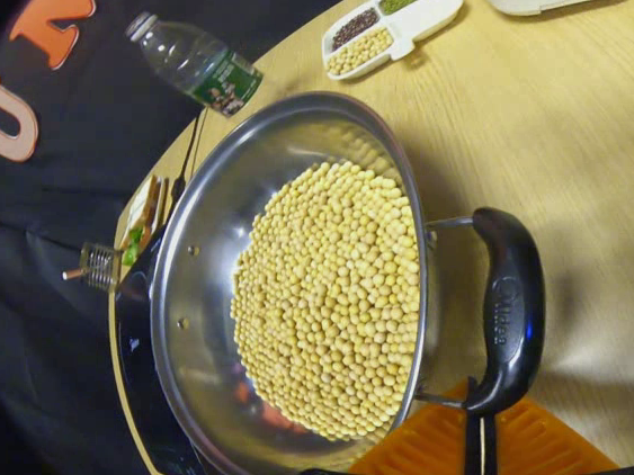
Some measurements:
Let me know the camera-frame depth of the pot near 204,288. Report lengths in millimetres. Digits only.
315
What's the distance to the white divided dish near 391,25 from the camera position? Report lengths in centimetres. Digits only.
30.4
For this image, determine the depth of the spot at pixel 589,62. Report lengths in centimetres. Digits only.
16.5
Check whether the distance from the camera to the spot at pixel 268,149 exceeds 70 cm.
Nope.
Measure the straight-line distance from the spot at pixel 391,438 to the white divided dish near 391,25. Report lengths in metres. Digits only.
0.368
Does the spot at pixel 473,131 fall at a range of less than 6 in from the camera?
Nope.
